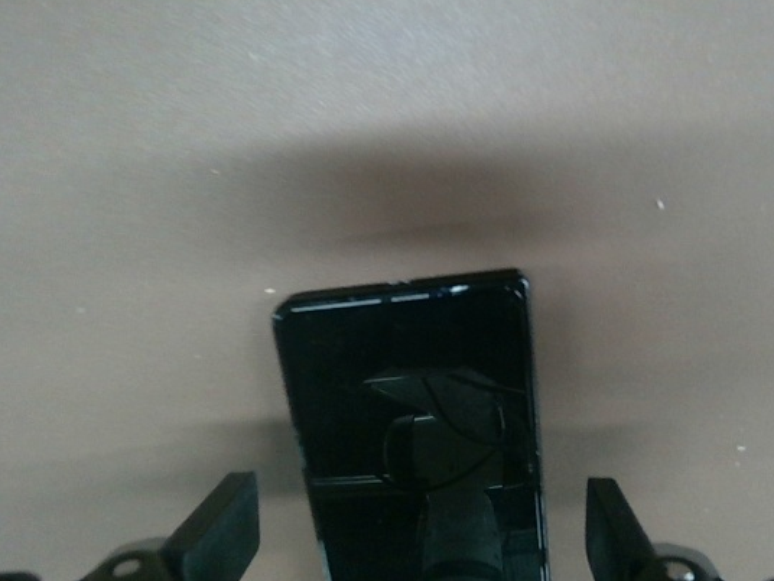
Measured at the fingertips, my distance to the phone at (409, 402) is 28 mm.
